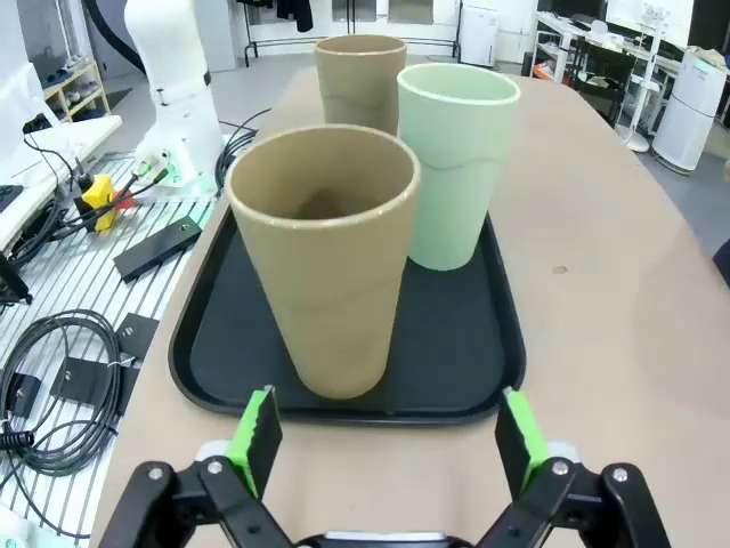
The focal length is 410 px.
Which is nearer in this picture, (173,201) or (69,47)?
(173,201)

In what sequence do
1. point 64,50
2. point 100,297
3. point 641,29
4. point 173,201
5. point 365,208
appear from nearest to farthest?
point 365,208
point 100,297
point 173,201
point 641,29
point 64,50

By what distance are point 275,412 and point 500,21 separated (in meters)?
4.39

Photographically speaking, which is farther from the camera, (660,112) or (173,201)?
(660,112)

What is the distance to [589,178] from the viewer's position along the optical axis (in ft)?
1.56

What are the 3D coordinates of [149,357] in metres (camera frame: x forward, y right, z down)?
(0.294, -0.174, 0.057)

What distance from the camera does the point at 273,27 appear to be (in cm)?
347.6

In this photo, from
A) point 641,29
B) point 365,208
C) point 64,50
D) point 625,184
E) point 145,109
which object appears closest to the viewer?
point 365,208

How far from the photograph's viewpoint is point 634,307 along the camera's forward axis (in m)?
0.33

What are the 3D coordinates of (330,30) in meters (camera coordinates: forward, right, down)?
(3.508, -0.361, -2.555)

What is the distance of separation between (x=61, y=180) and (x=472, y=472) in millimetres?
915

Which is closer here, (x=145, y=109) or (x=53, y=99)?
(x=53, y=99)

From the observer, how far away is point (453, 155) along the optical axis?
0.852 ft

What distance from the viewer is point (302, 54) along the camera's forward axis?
372.6 cm

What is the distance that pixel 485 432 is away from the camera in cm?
25.5

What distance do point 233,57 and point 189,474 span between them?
164.59 inches

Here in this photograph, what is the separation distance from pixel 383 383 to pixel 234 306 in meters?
0.14

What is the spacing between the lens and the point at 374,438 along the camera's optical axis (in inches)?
10.01

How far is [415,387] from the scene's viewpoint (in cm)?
27.6

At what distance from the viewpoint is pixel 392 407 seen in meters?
0.27

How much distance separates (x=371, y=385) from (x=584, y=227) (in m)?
0.30

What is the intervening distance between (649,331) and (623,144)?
1.366ft

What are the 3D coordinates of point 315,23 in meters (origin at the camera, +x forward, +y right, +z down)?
(3.456, -0.507, -2.617)
